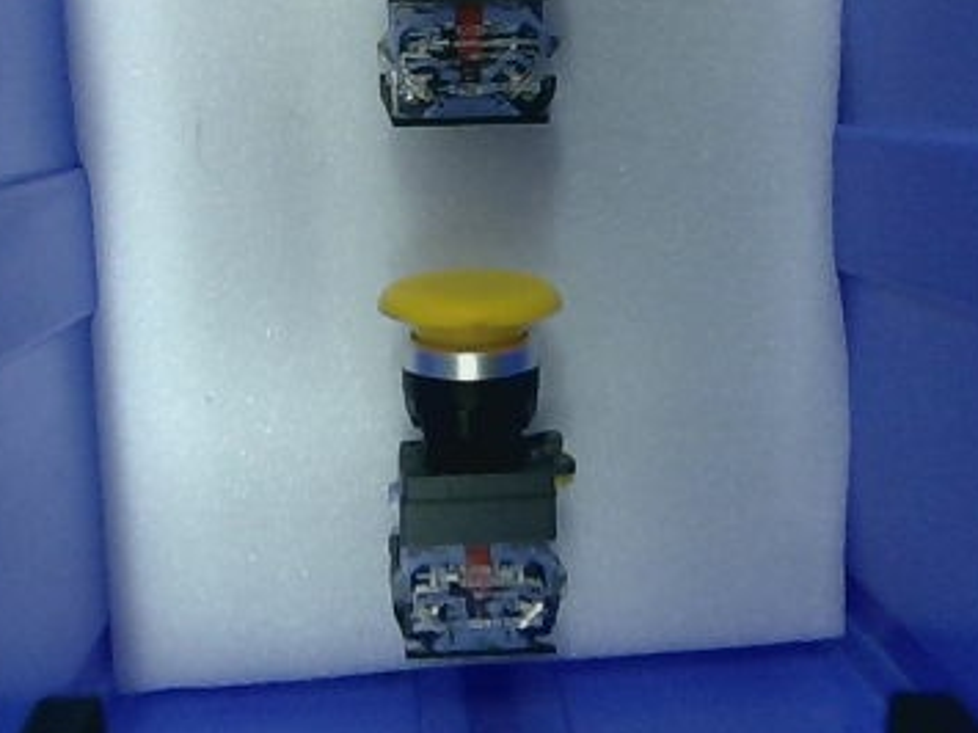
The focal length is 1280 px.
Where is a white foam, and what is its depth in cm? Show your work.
Pixel: (263, 199)
Endpoints: (84, 142), (832, 91)
Span in the image = sqrt((832 - 84)^2 + (142 - 91)^2) = 750 px
Physical span: about 16.7 cm
Depth = focal length * physical span / span in the image = 1280 * 16.7 / 750 = 28.5 cm
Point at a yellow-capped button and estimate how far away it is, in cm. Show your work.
Pixel: (458, 310)
Endpoints: (384, 311), (552, 311)
Span in the image = 552 - 384 = 168 px
Physical span: about 3.5 cm
Depth = focal length * physical span / span in the image = 1280 * 3.5 / 168 = 26.7 cm
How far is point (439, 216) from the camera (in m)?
0.289
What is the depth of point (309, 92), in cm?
28.5
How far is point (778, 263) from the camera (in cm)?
29.0
